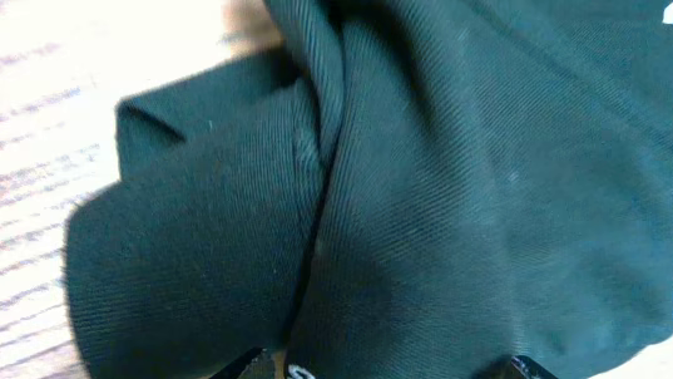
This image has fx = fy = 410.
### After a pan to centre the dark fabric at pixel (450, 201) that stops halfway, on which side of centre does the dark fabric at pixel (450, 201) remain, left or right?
right

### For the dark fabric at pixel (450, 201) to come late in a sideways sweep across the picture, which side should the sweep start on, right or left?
left

